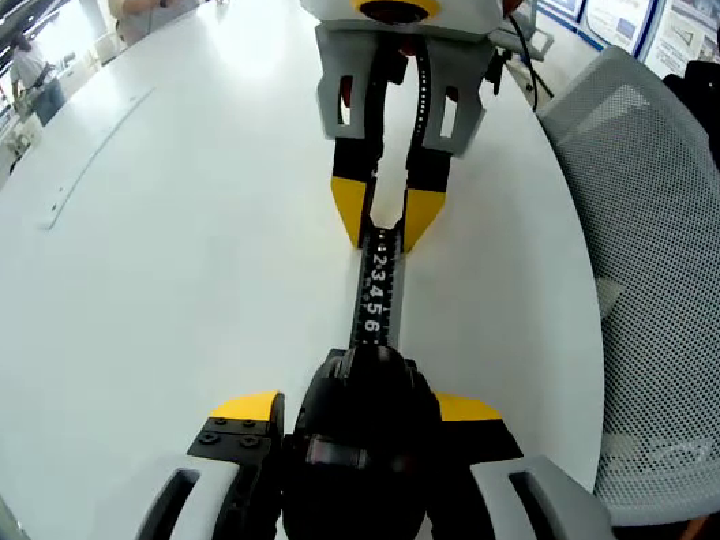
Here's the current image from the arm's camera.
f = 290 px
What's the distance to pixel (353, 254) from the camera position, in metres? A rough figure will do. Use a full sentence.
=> Pixel (353, 254) has a depth from the camera of 0.19 metres.
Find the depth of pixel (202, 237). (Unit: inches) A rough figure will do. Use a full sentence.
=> The distance between the lens and pixel (202, 237) is 8 inches.
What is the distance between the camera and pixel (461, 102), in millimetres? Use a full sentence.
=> In camera coordinates, pixel (461, 102) has a depth of 119 millimetres.
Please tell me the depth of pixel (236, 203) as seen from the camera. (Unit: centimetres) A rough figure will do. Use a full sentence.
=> Pixel (236, 203) sits 21 centimetres from the camera.
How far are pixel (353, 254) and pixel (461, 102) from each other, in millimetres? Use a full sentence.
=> Measured point to point, pixel (353, 254) and pixel (461, 102) are 115 millimetres apart.
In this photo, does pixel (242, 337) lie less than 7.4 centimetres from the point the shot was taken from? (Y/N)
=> N
